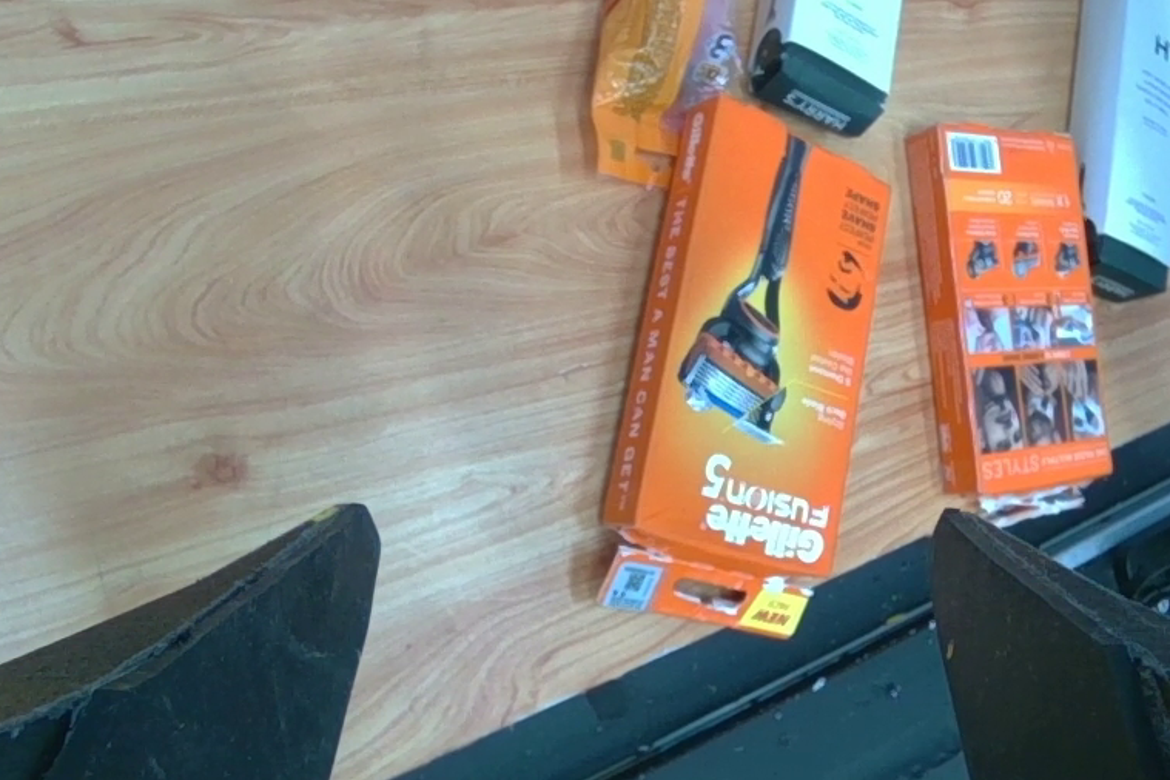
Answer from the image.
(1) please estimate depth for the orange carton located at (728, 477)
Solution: About 0.388 m
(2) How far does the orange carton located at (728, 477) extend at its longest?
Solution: About 0.200 m
